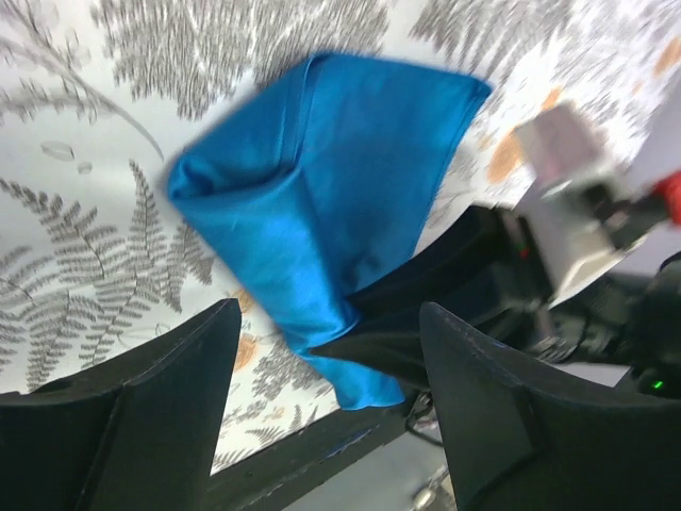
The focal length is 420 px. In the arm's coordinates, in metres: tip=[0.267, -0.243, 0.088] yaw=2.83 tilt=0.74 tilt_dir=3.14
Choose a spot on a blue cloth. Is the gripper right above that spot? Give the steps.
Blue cloth: at (309, 191)
Spot straight below the gripper: (252, 245)
Offset right in the picture ≈ 0.041 m
Offset up in the picture ≈ 0.007 m
Picture right, in the arm's axes = (cos(yaw), sin(yaw)) = (cos(2.83), sin(2.83)) = (-0.952, 0.307)
Picture up, in the arm's axes = (-sin(yaw), cos(yaw)) = (-0.307, -0.952)
Move = offset right × picture right + offset up × picture up = 0.041 × (-0.952, 0.307) + 0.007 × (-0.307, -0.952) = (-0.041, 0.006) m
Target = tip + move = (0.267, -0.243) + (-0.041, 0.006) = (0.226, -0.237) m
Length of the move = √((-0.041)² + 0.006²) = 0.041 m
Lined up (within 0.02 m)? 0.041 ≥ 0.02, so no
